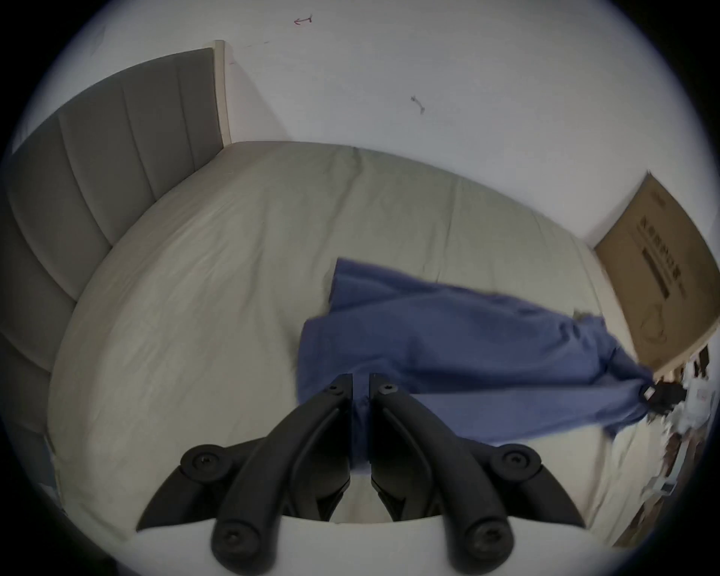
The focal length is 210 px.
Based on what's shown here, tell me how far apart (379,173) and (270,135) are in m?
0.411

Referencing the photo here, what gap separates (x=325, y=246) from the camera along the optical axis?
0.273m

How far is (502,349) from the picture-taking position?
20.3 centimetres

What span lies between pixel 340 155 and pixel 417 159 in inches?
9.00

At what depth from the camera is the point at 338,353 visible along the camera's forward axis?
193mm

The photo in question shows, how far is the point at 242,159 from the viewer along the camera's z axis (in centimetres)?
42.4

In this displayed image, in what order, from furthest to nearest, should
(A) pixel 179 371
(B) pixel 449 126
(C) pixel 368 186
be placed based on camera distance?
(B) pixel 449 126, (C) pixel 368 186, (A) pixel 179 371

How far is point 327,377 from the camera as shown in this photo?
0.181 meters

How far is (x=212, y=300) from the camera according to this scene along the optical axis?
20.6 cm

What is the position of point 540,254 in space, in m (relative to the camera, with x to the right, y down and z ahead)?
(0.412, -0.079, 0.370)

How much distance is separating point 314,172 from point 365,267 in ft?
0.906

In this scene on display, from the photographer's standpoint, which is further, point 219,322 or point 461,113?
point 461,113

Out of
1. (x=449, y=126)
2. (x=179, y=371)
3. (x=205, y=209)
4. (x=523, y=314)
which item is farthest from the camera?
(x=449, y=126)

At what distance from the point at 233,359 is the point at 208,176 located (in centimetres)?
44.9

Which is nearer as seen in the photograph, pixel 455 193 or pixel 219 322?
pixel 219 322

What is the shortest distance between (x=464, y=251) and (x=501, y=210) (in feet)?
0.895

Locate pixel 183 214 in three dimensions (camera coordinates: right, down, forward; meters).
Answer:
(-0.322, -0.135, 0.285)

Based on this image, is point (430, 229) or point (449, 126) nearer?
point (430, 229)

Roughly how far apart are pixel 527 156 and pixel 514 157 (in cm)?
4.8

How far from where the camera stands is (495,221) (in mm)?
400

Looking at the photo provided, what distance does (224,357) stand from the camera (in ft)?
0.574

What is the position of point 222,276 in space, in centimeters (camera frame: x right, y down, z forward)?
(-16.7, -1.5, 22.5)

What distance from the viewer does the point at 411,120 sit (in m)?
0.442
